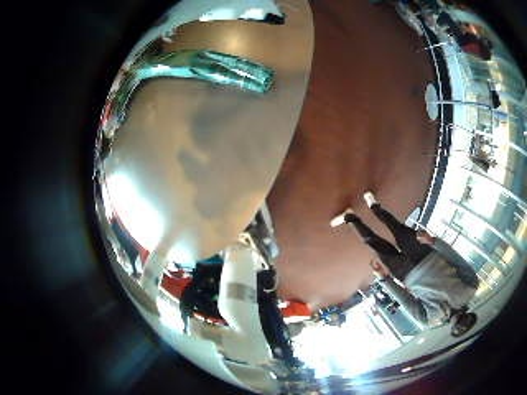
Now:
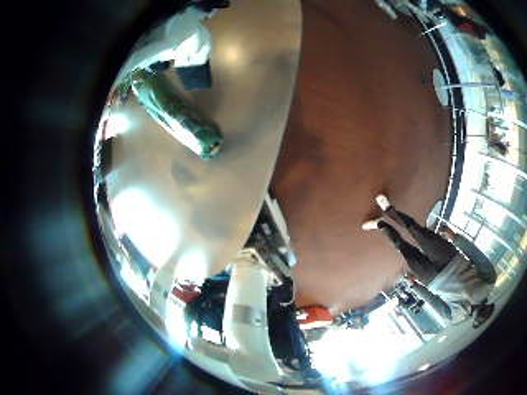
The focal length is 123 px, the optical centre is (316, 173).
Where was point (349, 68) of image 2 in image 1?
[346, 73]
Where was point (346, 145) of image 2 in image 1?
[334, 147]
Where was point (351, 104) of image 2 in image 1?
[343, 108]
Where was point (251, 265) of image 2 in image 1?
[243, 248]
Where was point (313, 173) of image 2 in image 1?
[300, 170]
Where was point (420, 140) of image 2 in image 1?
[405, 149]
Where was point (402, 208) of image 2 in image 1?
[384, 208]
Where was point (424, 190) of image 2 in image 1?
[403, 195]
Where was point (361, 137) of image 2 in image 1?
[348, 140]
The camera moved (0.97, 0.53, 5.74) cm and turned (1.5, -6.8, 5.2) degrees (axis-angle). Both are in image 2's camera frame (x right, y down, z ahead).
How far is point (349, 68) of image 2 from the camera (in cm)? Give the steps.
Same point in image 1: (346, 73)
Lens distortion: too large to triangulate
Depth ≈ 82.0 cm
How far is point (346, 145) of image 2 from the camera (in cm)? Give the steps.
Same point in image 1: (334, 147)
Lens distortion: small
Without the rotation = (334, 147) rotated by (-1.5, 6.8, -5.2) degrees = (347, 148)
Parallax in y = 148 − 145 = 3 px, too small to triangulate
Depth ≈ 100.3 cm
